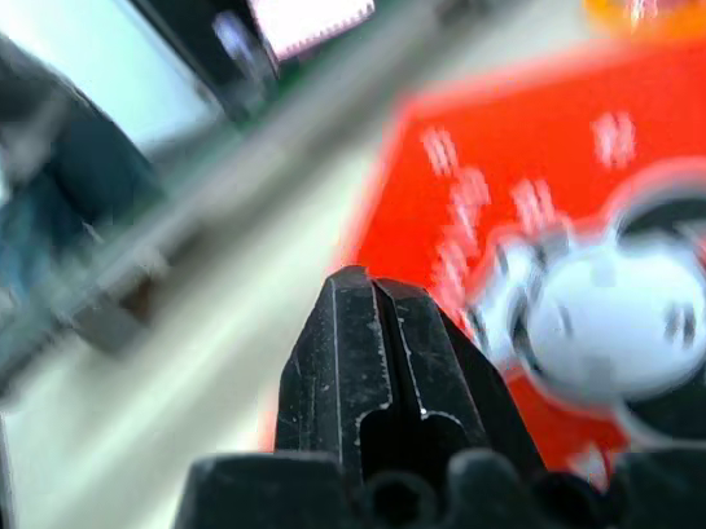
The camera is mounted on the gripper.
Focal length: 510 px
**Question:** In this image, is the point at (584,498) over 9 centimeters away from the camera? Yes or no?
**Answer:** No.

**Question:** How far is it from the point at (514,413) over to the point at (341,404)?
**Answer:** 2.2 centimeters.

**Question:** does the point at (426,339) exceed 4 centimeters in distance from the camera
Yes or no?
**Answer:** Yes.

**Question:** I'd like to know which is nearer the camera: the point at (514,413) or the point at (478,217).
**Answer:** The point at (514,413).

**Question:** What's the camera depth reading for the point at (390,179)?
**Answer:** 18.0 centimeters.

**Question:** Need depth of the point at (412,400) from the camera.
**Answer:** 6.5 centimeters.

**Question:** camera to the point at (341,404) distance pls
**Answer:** 6.3 centimeters.

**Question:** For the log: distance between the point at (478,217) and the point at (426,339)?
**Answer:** 10.5 centimeters.

